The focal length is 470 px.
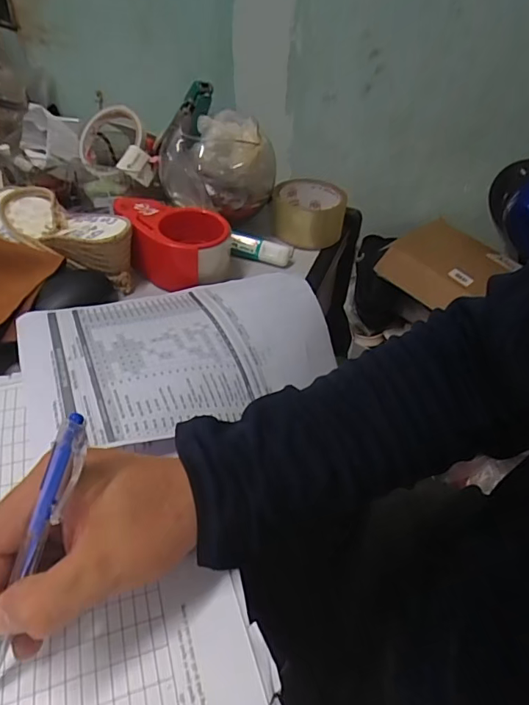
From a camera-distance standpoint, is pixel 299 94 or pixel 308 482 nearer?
pixel 308 482

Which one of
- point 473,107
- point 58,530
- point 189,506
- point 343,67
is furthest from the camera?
point 343,67

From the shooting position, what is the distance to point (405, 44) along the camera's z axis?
3.499 ft

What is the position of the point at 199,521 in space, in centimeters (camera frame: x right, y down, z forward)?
(-3.3, 8.5, 23.9)

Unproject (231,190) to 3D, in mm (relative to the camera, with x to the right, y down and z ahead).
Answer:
(-39, -189, 555)

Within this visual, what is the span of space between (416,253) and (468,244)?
0.129m

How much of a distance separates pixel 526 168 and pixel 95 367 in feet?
3.566

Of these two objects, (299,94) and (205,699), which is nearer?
(205,699)

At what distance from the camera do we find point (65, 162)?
1.856 feet

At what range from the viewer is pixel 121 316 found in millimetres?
433

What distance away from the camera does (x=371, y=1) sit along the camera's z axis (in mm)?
1151

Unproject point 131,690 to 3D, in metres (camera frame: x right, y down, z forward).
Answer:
(-0.062, 0.158, 0.221)

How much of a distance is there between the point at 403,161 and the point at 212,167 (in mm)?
838

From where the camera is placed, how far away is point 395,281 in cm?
111.5

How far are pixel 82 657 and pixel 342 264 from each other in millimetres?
562

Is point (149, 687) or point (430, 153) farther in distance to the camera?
point (430, 153)

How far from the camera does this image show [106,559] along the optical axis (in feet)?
0.689

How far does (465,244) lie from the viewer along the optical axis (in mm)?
1125

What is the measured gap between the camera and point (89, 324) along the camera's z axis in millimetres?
417

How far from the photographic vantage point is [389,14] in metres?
1.177

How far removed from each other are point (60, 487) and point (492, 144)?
124.9 cm

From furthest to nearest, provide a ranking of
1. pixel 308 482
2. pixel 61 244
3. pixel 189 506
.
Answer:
1. pixel 61 244
2. pixel 308 482
3. pixel 189 506

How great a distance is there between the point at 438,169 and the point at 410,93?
192 millimetres
